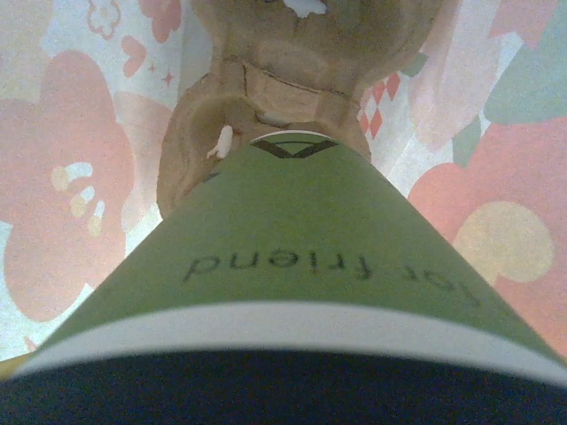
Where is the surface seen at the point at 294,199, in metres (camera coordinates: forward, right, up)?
(0.080, 0.003, 0.003)

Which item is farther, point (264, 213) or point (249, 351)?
point (264, 213)

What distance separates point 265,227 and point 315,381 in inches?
1.26

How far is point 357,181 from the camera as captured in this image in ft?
0.301

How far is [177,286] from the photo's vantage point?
57mm

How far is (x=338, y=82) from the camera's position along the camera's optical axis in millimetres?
160

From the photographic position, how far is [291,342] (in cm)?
4.7

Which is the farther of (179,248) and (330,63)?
(330,63)

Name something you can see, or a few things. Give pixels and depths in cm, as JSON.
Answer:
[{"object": "takeout coffee", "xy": [301, 239], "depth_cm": 6.6}, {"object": "brown moulded carrier", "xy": [292, 80], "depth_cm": 15.8}]

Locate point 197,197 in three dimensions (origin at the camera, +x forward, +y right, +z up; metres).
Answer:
(0.093, -0.022, 0.004)

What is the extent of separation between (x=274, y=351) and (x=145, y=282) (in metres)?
0.028

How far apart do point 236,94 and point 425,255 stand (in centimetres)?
12.0

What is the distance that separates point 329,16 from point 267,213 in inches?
4.56

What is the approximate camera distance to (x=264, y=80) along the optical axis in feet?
0.516

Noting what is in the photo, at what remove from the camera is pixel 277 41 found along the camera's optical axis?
0.496 ft

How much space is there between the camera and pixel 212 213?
0.259 feet

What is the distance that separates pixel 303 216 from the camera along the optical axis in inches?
2.89

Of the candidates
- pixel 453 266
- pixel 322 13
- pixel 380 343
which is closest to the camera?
pixel 380 343
